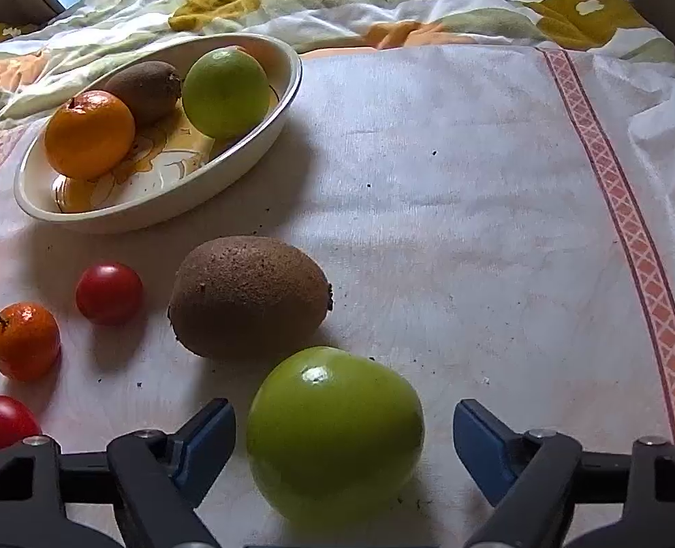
Q1. Checking: how far is the spot at pixel (x=348, y=406) from my camera right now?
(A) 6.6 centimetres
(B) 11.9 centimetres
A1. B

Q2. For the spot at pixel (x=423, y=56) and the spot at pixel (x=434, y=134), whose distance to the camera is larger?
(A) the spot at pixel (x=434, y=134)
(B) the spot at pixel (x=423, y=56)
A2. B

Q3. Quick sanity check: the spot at pixel (x=545, y=308) more than 40 centimetres out from the camera?
(A) No
(B) Yes
A3. A

Q4. distance camera the spot at pixel (x=11, y=365)
(A) 5.5 centimetres
(B) 8.5 centimetres
(C) 13.2 centimetres
(D) 20.3 centimetres
A4. D

